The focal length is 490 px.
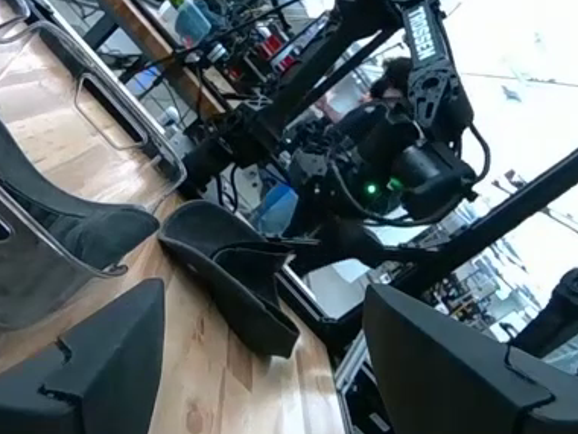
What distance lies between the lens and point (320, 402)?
64.4 cm

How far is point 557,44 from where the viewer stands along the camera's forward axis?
4217 millimetres

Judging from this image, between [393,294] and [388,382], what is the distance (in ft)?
0.055

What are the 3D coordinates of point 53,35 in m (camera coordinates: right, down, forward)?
(-0.386, -0.298, 0.769)

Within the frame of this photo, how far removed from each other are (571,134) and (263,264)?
13.594 feet

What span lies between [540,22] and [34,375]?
4903mm

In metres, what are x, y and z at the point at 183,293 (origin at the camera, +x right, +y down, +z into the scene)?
(-0.114, 0.081, 0.518)

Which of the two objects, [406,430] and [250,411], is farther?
[250,411]

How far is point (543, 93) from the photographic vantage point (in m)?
4.324

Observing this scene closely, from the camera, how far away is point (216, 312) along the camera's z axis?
56.2 centimetres

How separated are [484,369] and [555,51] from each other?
4864 mm

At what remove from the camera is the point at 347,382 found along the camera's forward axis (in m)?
0.767

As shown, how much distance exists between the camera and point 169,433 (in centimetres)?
34.5

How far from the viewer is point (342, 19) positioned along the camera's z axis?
2.315 feet

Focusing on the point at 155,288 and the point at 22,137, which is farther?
the point at 22,137

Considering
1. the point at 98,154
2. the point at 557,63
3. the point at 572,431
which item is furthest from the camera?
the point at 557,63

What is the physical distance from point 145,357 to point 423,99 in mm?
521

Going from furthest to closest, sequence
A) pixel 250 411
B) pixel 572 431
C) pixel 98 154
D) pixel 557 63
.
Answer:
1. pixel 557 63
2. pixel 98 154
3. pixel 250 411
4. pixel 572 431

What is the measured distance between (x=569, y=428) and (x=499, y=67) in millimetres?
4866

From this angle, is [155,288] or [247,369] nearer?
[155,288]

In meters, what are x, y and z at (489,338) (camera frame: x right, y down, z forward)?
(0.031, 0.019, 0.080)

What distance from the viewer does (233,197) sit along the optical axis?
32.25 inches

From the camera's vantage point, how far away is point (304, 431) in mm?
548
